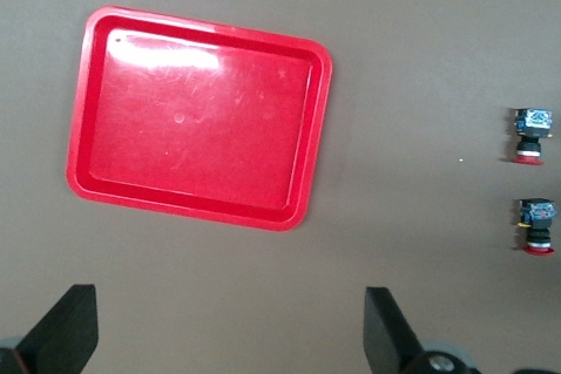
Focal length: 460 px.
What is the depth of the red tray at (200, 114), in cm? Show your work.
Real span: about 33.1 cm
Edges: (76, 99), (318, 139)
Apparent span = sqrt((318 - 76)^2 + (139 - 99)^2) = 245 px
Distance = focal length * real span / apparent span = 460 * 33.1 / 245 = 62.1 cm
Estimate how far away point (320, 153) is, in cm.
65.3
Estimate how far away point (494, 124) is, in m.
0.65
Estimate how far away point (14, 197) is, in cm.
65.2
